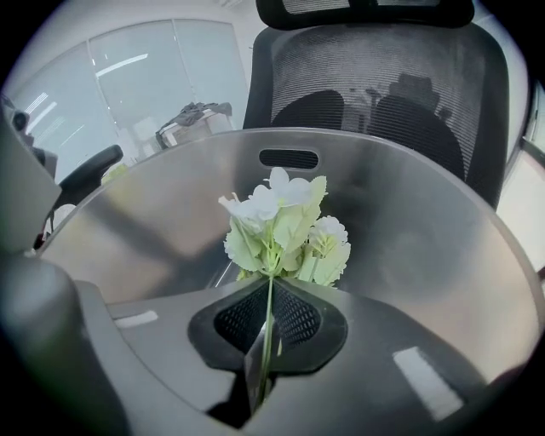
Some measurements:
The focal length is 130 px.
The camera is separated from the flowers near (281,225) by 0.11 m.
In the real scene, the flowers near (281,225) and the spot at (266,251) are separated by 0.03 m, point to point.
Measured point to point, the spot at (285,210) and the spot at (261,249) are 0.04 m apart.
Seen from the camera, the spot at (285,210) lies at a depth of 0.11 m.
